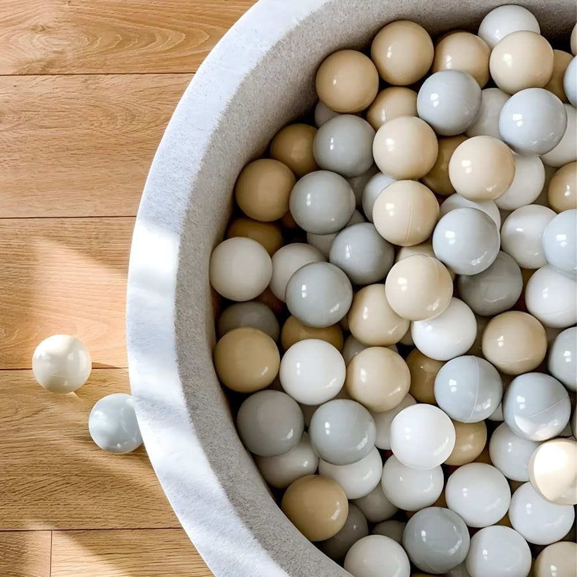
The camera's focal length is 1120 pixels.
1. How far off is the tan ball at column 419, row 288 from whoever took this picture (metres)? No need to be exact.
1.13
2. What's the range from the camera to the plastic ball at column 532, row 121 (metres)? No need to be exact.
1.18
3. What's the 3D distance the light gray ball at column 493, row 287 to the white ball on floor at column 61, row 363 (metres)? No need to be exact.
0.50
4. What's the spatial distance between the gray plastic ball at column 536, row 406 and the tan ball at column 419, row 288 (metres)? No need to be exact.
0.17
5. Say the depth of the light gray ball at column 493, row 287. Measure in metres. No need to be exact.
1.18
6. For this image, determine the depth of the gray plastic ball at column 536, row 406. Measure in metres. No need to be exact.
1.14
